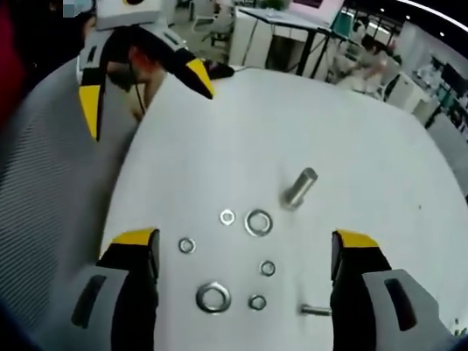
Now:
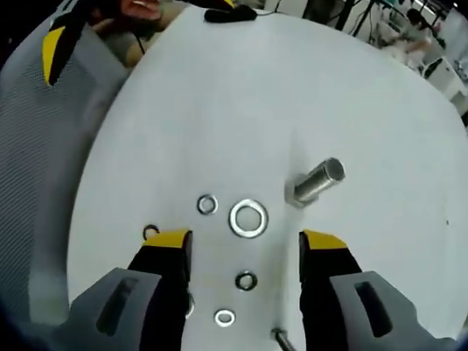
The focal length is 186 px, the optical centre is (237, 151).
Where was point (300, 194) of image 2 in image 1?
[290, 200]
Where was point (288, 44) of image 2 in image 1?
[262, 95]
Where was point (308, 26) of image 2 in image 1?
[276, 77]
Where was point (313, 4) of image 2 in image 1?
[274, 47]
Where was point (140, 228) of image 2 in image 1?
[175, 242]
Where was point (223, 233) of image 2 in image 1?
[242, 236]
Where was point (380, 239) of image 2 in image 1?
[360, 225]
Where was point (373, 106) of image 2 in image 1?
[334, 133]
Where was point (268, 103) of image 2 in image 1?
[255, 143]
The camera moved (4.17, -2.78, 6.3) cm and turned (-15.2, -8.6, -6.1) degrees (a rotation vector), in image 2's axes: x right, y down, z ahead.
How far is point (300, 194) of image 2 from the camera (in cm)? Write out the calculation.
Same point in image 1: (290, 200)
Lens distortion: small
With the camera's turn undone = (290, 200) rotated by (15.2, 8.6, 6.1) degrees = (316, 158)
Parallax in y = 158 - 194 = -36 px
Pixels from centre = 158 - 151 = 7 px
Depth = (focal length * move down - pixels from centre * move ahead) / parallax = (186 * (-2.78) - 7 * 6.3) / (-36) = (-517.08 - 44.1) / (-36) = -561.18 / (-36) = 15.6 cm
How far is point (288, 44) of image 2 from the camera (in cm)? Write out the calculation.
Same point in image 1: (262, 95)
Lens distortion: too large to triangulate
Depth by eye: about 28.6 cm
